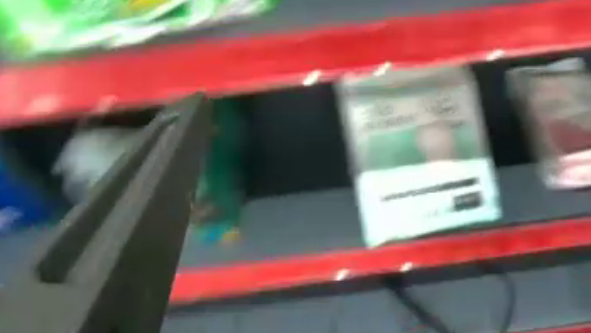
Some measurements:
the spot at x=534, y=124 ↔ the spot at x=252, y=17 distance (inches): 19.3
depth margin the spot at x=534, y=124 over the spot at x=355, y=58 (inches): 13.1
more distant of the spot at x=103, y=152 / the spot at x=287, y=147: spot at x=287, y=147
the spot at x=509, y=76 distance from lens (inches): 31.6
camera proximity the spot at x=252, y=17 vs the spot at x=412, y=151: spot at x=252, y=17
distance the spot at x=509, y=76 to the spot at x=287, y=147 (inches): 13.7
line length the spot at x=412, y=151 to the spot at x=103, y=152 (inches): 13.8
